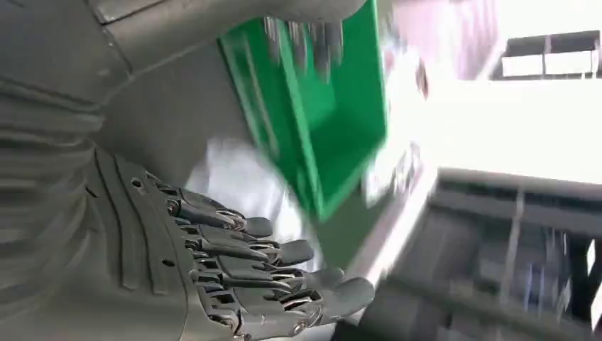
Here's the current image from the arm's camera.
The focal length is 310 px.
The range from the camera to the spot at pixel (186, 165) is 37.5 cm.
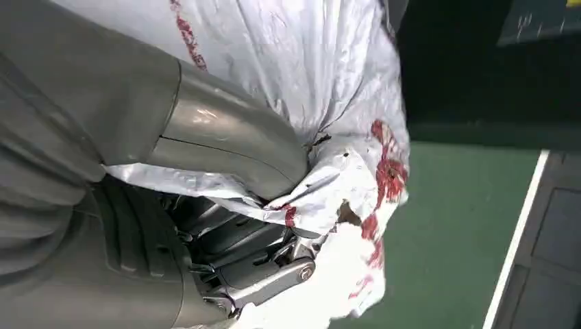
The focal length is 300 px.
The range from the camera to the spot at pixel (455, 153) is 33.4 cm.
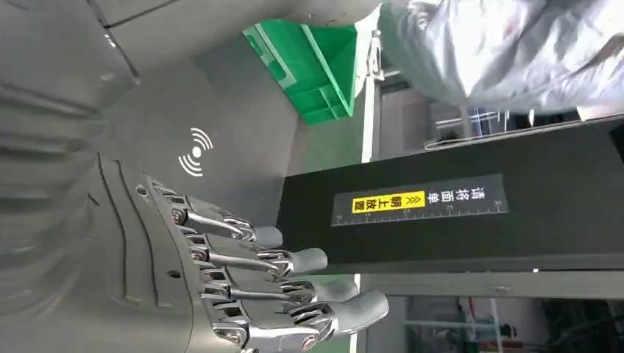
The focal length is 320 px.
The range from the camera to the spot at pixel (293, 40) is 49.4 cm.
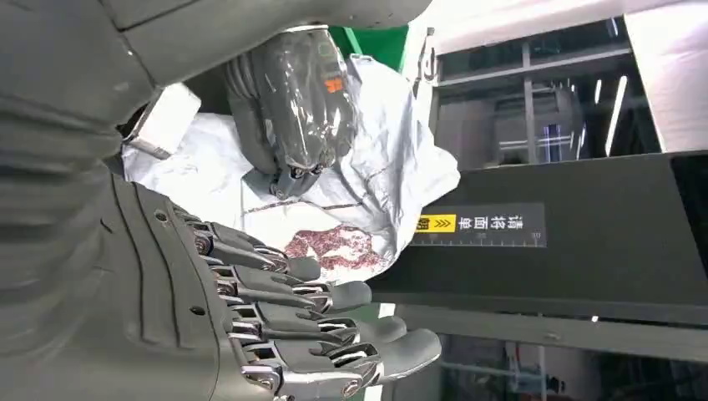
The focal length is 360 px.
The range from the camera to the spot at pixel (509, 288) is 32.3 cm.
